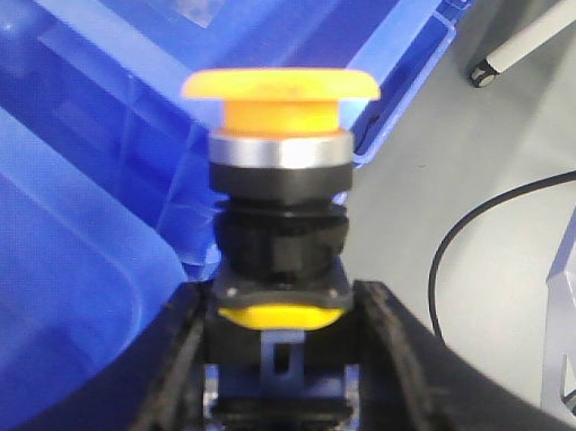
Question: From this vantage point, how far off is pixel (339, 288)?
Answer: roughly 10.9cm

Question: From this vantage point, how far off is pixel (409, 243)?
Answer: roughly 123.6cm

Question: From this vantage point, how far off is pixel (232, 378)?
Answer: roughly 11.3cm

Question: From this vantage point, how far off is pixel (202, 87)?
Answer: roughly 9.7cm

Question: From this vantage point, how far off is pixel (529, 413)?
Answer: roughly 7.3cm

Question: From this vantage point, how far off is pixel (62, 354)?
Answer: roughly 28.7cm

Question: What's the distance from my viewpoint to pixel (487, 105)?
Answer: roughly 145.9cm

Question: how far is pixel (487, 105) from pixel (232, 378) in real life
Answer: roughly 148.4cm

